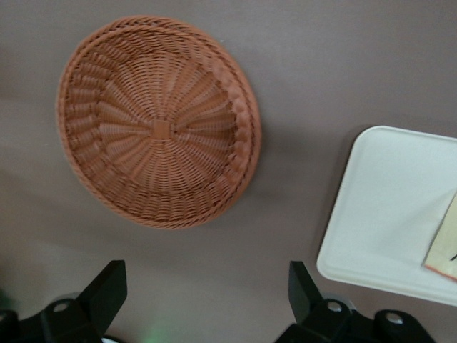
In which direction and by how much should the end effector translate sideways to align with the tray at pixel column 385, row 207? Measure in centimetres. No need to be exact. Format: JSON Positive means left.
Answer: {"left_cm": -25}
